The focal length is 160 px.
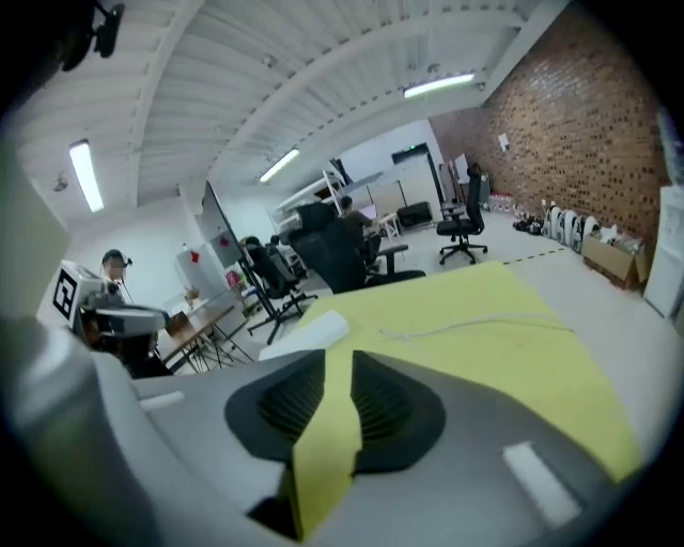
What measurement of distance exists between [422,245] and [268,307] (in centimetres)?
259.9

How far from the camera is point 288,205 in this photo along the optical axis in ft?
13.187

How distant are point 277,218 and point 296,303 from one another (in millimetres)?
2903

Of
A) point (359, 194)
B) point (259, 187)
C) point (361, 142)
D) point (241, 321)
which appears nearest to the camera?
point (241, 321)

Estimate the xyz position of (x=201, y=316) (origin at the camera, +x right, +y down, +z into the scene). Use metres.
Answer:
(-1.169, 0.380, 1.066)

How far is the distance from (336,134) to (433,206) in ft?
9.252

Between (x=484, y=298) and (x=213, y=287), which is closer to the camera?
(x=484, y=298)

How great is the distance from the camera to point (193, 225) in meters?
2.211

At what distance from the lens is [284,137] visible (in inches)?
97.62

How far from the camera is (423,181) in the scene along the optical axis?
3395 millimetres

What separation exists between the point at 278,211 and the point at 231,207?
1.334 meters

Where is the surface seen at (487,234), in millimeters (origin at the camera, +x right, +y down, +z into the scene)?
(2299, -579, 1987)

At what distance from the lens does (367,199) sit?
4.330 metres

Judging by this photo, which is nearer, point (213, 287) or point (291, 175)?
point (213, 287)

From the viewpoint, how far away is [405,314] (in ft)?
1.079

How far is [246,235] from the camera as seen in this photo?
3176 mm

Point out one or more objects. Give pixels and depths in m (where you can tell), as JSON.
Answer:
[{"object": "cable", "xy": [477, 321]}, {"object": "power strip", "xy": [314, 330], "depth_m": 0.354}]

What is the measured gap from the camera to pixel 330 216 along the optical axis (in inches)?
41.52
